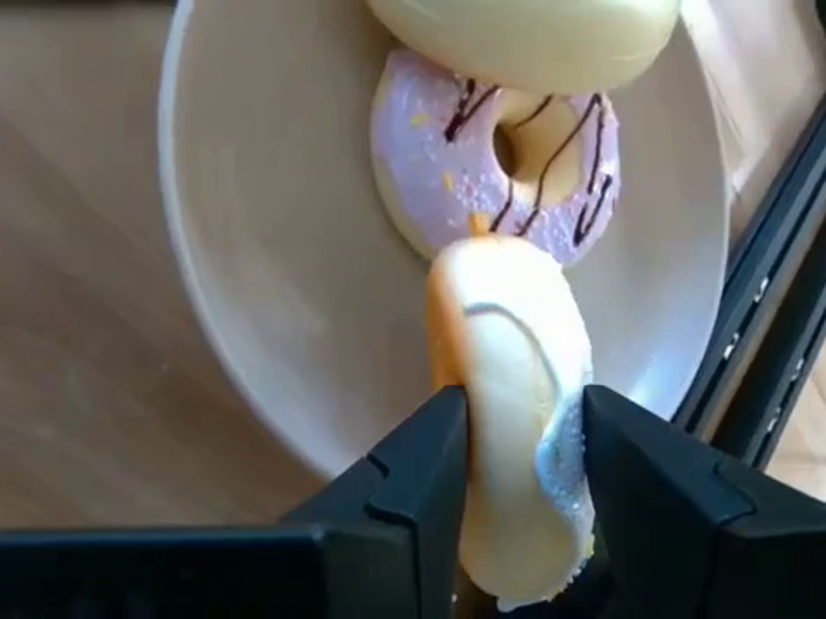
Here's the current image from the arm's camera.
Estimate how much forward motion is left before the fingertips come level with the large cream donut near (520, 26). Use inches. 1.6 inches more.
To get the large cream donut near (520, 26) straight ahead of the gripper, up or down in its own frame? Shift up.
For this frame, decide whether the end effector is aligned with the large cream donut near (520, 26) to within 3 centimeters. no
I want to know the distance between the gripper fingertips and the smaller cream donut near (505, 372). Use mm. About 12 millimeters straight-line.
